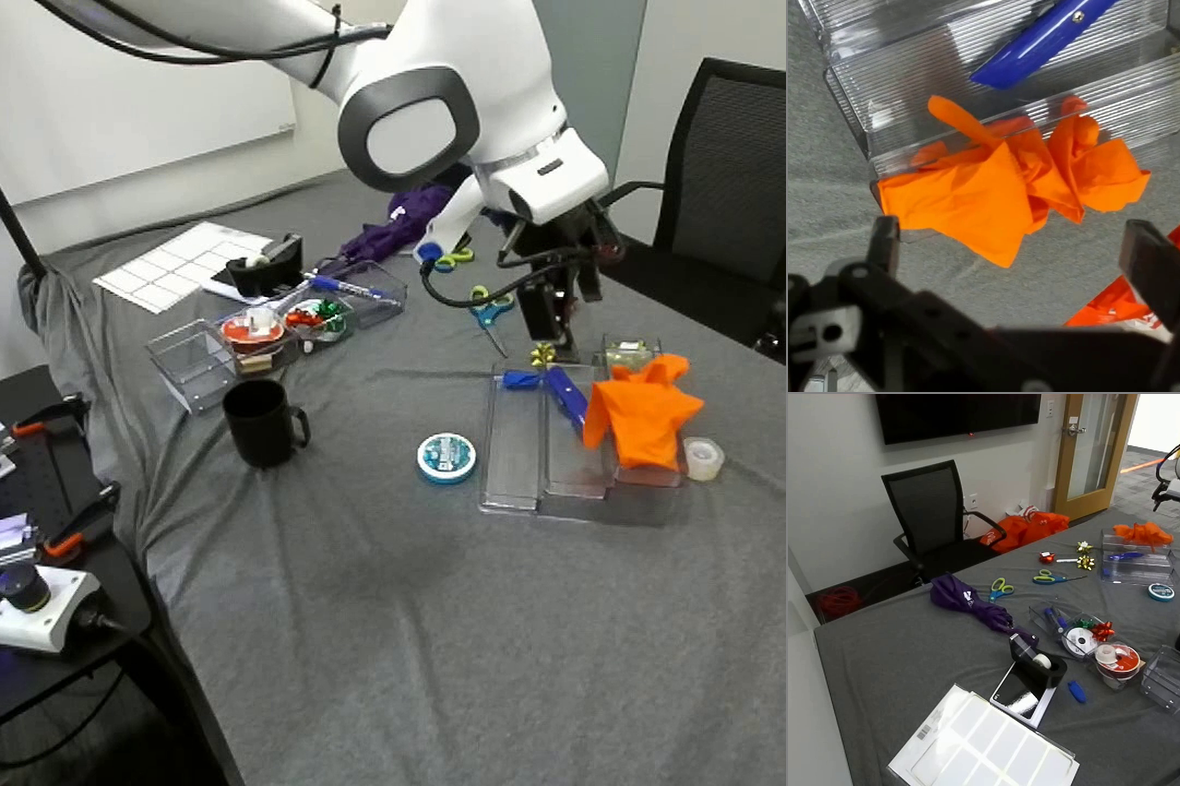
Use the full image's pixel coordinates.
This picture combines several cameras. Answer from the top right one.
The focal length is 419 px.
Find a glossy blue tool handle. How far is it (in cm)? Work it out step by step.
Position in the image: (1056, 35)
Edge pixels: (1042, 15), (1067, 44)
Apparent span = √((1067 - 1042)² + (44 - 15)²) = 38 px
True span ≈ 2.8 cm
Depth = focal length · true span / apparent span = 419 · 2.8 / 38 = 30.9 cm
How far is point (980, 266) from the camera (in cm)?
54.4
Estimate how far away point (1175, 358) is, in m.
0.076
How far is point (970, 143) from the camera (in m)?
0.295
